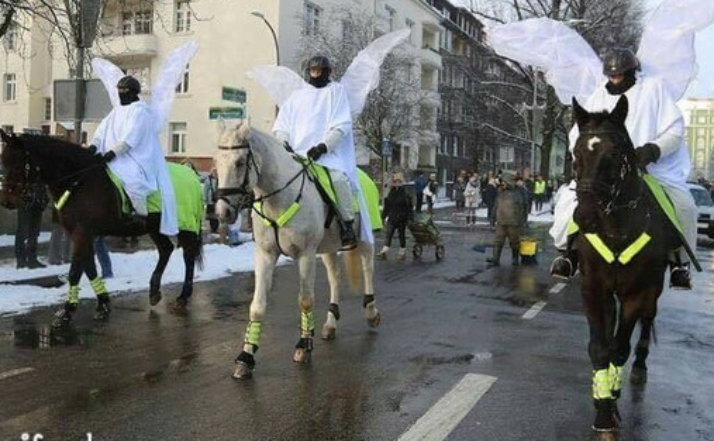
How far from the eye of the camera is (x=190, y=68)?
38.8 m

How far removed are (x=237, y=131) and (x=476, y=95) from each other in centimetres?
4181

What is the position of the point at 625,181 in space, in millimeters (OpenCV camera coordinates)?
(1715, -252, 4533)

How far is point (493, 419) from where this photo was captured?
4.92 m

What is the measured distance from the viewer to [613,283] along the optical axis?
4801mm

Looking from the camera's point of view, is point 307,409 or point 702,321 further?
point 702,321

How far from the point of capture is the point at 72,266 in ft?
25.5

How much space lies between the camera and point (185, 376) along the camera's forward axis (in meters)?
5.76

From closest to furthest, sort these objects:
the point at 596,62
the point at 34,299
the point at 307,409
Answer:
1. the point at 307,409
2. the point at 596,62
3. the point at 34,299

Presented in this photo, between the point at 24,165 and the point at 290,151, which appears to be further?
the point at 24,165

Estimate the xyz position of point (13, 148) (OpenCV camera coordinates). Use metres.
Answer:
(-3.73, -0.78, 7.55)

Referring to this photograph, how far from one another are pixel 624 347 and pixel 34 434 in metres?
3.97

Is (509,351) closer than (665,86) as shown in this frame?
No

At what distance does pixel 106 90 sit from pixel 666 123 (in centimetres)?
774

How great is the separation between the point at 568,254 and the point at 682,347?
9.98 feet

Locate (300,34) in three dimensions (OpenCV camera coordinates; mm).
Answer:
(-3023, -9962, 37568)

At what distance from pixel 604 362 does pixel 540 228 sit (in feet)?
73.6

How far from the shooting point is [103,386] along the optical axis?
540cm

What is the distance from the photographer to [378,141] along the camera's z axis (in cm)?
3610

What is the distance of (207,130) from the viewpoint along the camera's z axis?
126ft

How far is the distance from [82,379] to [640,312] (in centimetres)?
423

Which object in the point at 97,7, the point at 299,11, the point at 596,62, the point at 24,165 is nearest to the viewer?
the point at 596,62

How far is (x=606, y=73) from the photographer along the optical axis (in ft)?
18.2
